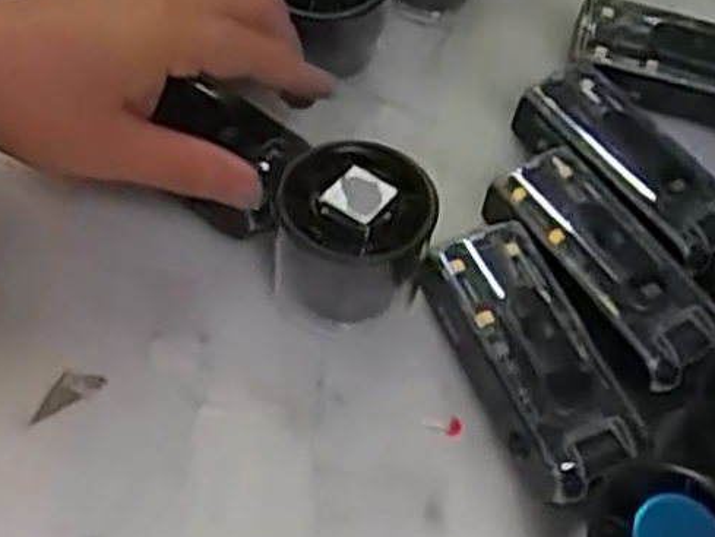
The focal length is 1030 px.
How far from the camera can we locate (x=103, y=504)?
363mm

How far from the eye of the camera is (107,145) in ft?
1.179

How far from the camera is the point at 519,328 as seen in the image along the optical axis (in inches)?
15.38

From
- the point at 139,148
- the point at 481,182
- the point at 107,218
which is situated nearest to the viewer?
the point at 139,148

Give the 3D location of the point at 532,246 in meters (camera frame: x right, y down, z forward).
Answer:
(0.072, -0.009, 0.419)

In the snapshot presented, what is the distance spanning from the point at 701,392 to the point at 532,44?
7.91 inches

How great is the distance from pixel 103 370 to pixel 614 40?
0.287 m

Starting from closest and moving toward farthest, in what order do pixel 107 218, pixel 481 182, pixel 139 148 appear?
1. pixel 139 148
2. pixel 107 218
3. pixel 481 182

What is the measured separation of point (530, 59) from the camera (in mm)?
496

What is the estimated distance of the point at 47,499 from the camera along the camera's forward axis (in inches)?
14.15

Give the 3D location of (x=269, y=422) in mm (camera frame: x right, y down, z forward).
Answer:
(-33, 58, 392)

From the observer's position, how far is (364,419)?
15.60 inches

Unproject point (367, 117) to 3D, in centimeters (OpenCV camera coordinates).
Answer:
(0.5, -7.2, 49.2)

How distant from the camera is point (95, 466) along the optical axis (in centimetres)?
37.0

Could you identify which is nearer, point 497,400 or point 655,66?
point 497,400

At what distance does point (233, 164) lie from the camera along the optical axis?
1.209 feet

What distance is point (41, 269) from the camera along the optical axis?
0.401 metres

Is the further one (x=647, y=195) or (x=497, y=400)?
(x=647, y=195)

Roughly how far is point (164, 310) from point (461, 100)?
0.182 meters

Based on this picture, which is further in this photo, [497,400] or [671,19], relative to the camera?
[671,19]

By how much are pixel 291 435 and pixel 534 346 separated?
0.097m

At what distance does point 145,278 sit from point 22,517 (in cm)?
10.0

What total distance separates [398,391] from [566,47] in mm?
201
